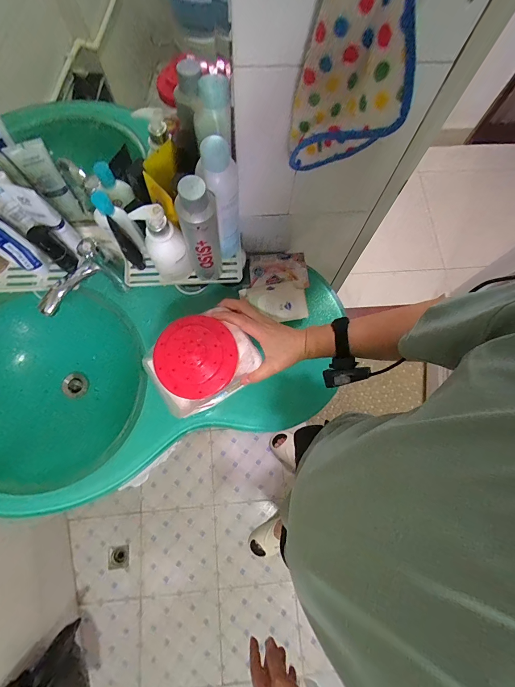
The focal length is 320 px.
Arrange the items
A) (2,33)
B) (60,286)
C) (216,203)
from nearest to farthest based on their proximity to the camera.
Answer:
(216,203), (60,286), (2,33)

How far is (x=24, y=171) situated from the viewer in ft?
1.55

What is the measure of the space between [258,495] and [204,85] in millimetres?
1297

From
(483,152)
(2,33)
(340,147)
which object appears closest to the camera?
(340,147)

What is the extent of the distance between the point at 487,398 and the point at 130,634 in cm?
150.0

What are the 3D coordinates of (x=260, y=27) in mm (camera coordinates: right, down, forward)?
(4, -417, 424)

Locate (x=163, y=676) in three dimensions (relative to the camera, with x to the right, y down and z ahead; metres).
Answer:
(-0.332, 1.176, 1.138)

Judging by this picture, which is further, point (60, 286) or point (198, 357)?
point (60, 286)

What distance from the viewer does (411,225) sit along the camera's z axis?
1.49 meters

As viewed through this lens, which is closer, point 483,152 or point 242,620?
point 242,620

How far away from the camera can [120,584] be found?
3.938ft

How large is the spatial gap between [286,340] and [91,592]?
1315 millimetres

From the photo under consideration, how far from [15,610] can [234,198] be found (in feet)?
4.03

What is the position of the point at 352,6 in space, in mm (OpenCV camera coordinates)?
(79, -281, 268)

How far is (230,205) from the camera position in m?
0.47

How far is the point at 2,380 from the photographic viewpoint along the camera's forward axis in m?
0.68

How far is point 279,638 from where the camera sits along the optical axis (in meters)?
1.16

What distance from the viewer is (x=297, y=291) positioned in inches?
25.63

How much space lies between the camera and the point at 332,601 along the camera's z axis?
0.921 feet

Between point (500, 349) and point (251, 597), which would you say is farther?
point (251, 597)

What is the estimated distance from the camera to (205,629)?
3.840 ft

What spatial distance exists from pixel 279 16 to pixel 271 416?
590 millimetres

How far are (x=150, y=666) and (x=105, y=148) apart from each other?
1.67m
